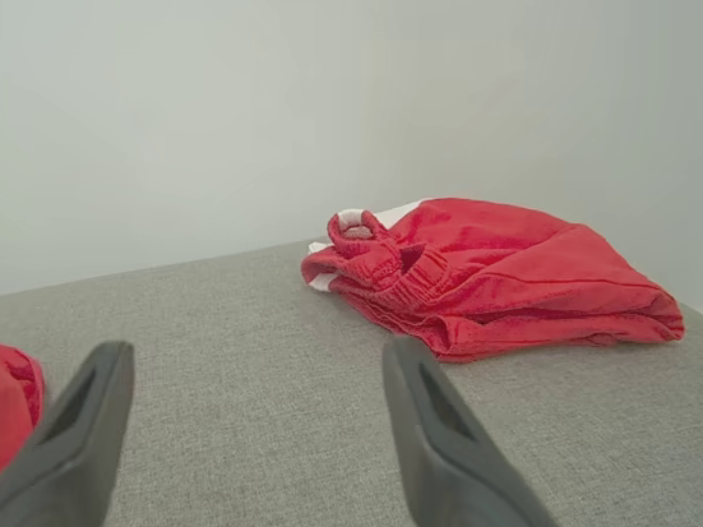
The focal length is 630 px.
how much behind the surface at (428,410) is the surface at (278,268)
13.8in.
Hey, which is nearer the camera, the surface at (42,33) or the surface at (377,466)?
The surface at (377,466).
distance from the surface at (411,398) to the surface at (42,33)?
22.2in.
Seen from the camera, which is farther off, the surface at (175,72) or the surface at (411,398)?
The surface at (175,72).
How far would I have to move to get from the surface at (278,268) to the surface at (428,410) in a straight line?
14.1in.
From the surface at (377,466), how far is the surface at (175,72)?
17.7in.
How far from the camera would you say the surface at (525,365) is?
12.5in.
